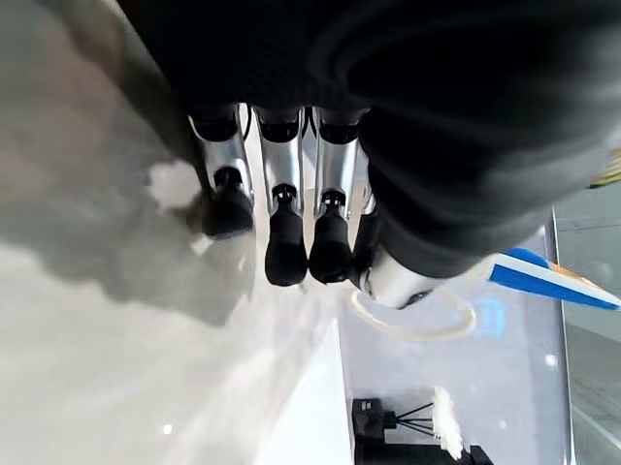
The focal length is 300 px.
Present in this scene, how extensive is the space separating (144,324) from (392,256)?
0.249 ft

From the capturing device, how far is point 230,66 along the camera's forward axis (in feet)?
0.217

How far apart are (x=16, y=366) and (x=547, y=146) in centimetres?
10.1

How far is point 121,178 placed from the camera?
0.087 m

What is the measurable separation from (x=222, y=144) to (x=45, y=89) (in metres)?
0.054

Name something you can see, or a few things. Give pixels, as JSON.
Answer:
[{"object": "tube", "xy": [543, 281]}]

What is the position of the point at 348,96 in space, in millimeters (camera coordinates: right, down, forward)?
(7, -32, 63)

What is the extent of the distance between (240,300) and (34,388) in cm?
9.3

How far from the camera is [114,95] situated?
85mm

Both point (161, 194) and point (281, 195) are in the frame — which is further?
point (281, 195)

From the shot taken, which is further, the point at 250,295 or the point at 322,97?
the point at 250,295

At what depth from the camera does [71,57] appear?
73 mm

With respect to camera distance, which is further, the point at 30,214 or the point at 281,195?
the point at 281,195

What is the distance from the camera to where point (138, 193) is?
92 millimetres

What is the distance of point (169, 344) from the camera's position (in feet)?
0.331

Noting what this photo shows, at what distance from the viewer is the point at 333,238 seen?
12.6 centimetres

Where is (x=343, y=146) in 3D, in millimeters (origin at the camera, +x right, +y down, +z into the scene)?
(11, -40, 117)

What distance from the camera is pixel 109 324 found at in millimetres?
80
